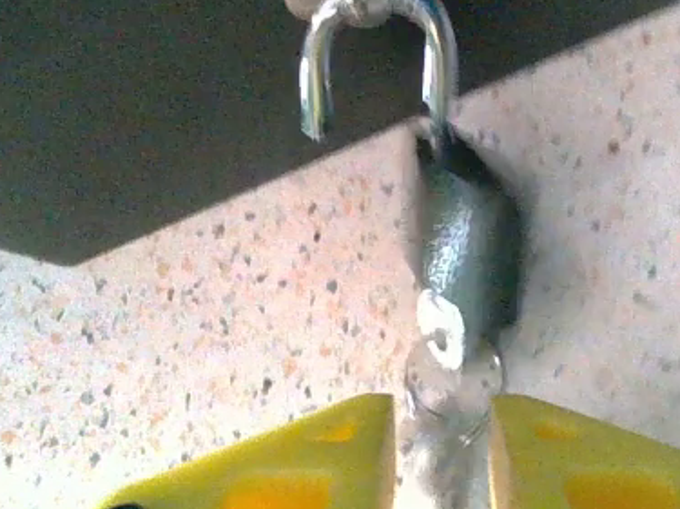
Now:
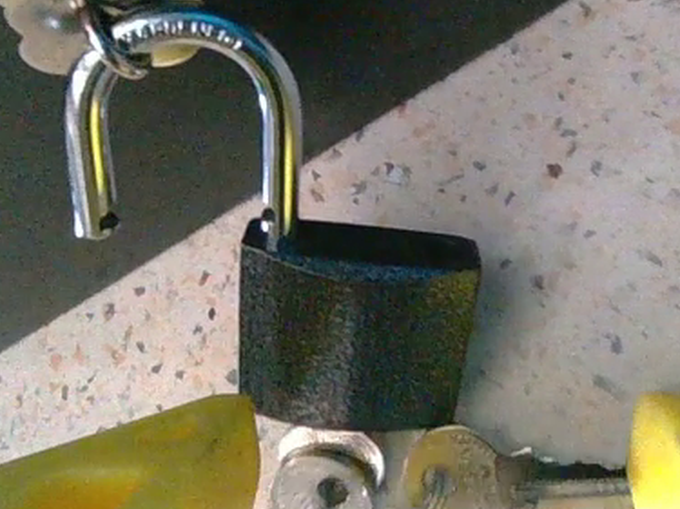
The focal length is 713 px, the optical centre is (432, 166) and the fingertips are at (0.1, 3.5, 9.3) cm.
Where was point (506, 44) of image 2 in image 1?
[583, 54]
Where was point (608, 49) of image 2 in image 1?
[660, 65]
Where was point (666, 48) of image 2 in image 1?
out of view
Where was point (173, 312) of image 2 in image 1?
[280, 234]
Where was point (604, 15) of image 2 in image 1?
[658, 41]
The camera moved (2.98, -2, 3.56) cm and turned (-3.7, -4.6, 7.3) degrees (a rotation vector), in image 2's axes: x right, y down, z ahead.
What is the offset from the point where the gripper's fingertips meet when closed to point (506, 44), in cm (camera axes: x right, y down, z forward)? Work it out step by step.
Match in image 1: (583, 54)
Lens distortion: small
With the camera's turn undone = (583, 54) rotated by (3.7, 4.6, -7.3) degrees = (627, -19)
Shift in x = 627 − 506 = 121 px
Pixels from centre = 627 − 432 = 195 px
Depth = (focal length × move right − pixels from centre × move ahead) ÷ shift = (713 × 2.98 − 195 × 3.56) ÷ 121 = (2124.74 − 694.2) ÷ 121 = 1430.54 ÷ 121 = 11.8 cm
Right of the camera = (x − centre x) × depth ÷ focal length = (506 − 432) × 11.8 ÷ 713 = 1.2 cm
Down from the camera = (y − centre y) × depth ÷ focal length = (44 − 166) × 11.8 ÷ 713 = -2.0 cm
From the fingertips = (right, down, depth) − fingertips = (1.2, -2.0, 11.8) − (0.1, 3.5, 9.3) = (1.1, -5.5, 2.5) cm
Between the fingers? no
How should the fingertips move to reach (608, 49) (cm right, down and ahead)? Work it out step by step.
Match in image 1: (660, 65)
Lens distortion: small
With the camera's turn undone = (660, 65) rotated by (3.7, 4.6, -7.3) degrees = (710, -19)
Shift in x = 710 − 608 = 102 px
Pixels from centre = 710 − 432 = 278 px
Depth = (focal length × move right − pixels from centre × move ahead) ÷ shift = (713 × 2.98 − 278 × 3.56) ÷ 102 = (2124.74 − 989.68) ÷ 102 = 1135.06 ÷ 102 = 11.1 cm
Right of the camera = (x − centre x) × depth ÷ focal length = (608 − 432) × 11.1 ÷ 713 = 2.7 cm
Down from the camera = (y − centre y) × depth ÷ focal length = (49 − 166) × 11.1 ÷ 713 = -1.8 cm
From the fingertips = (right, down, depth) − fingertips = (2.7, -1.8, 11.1) − (0.1, 3.5, 9.3) = (2.6, -5.3, 1.8) cm
Between the fingers? no
